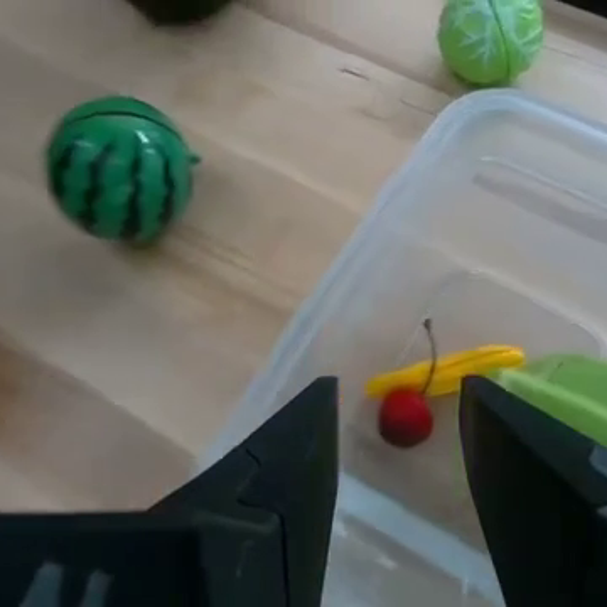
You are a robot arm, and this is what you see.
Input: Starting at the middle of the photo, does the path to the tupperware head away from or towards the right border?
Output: towards
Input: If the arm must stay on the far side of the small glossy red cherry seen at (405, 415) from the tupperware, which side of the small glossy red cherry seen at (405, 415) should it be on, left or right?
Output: left
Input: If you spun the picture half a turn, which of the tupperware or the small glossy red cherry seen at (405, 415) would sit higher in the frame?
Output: the small glossy red cherry
